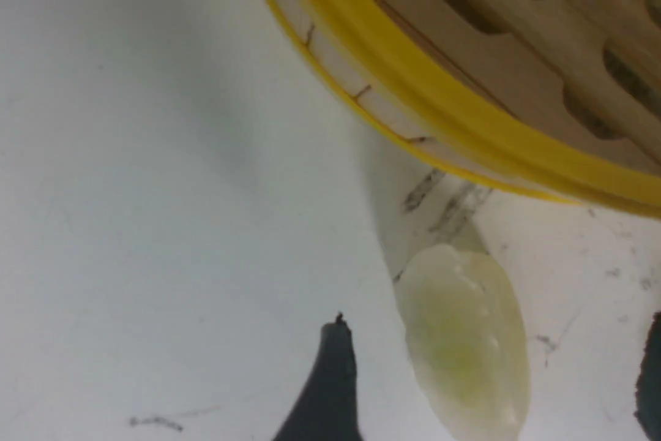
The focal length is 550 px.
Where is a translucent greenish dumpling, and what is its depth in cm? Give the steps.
Position in the image: (458, 305)
Endpoints: (410, 358), (524, 331)
Apparent size = sqrt((524 - 410)**2 + (358 - 331)**2) = 117 px
Physical size ~ 3.3 cm
Distance from the camera = focal length * physical size / apparent size = 550 * 3.3 / 117 = 15.5 cm
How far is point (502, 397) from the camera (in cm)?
15.1
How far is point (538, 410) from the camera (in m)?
0.17
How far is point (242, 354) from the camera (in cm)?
17.0
